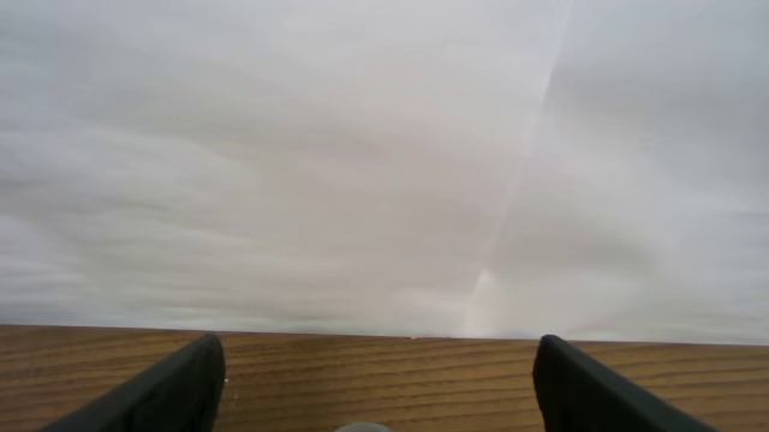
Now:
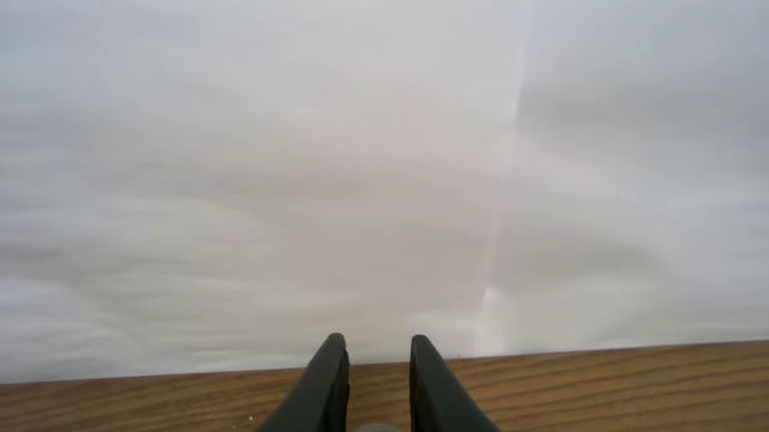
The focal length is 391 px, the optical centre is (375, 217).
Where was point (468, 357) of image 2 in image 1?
[455, 337]
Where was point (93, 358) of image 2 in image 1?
[54, 303]
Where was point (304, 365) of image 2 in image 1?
[285, 331]
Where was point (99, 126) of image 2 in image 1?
[82, 42]
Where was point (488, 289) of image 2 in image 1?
[483, 271]
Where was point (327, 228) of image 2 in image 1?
[327, 189]
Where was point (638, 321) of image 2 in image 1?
[622, 316]
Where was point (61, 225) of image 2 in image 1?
[29, 152]
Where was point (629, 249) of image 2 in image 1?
[627, 244]
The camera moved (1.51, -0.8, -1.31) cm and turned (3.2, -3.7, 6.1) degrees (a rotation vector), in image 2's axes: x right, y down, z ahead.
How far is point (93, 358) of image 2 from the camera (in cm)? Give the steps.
In image 1: (54, 303)
Lens distortion: small
With the camera's turn undone = (54, 303) rotated by (-3.2, 3.7, -6.1) degrees = (101, 353)
Shift in x = 101 - 93 = 8 px, too small to triangulate
Estimated depth ≈ 27.1 cm
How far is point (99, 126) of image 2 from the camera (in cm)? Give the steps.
In image 1: (82, 42)
Lens distortion: small
With the camera's turn undone = (82, 42) rotated by (-3.2, 3.7, -6.1) degrees = (111, 103)
Shift in y = 103 - 126 = -23 px
Pixels from centre = 103 - 217 = -114 px
Depth = (focal length · move down - pixels from centre · move ahead) / shift = (391 · (-0.8) - (-114) · (-1.31)) / (-23) = (-312.8 - 149.34) / (-23) = -462.14 / (-23) = 20.1 cm
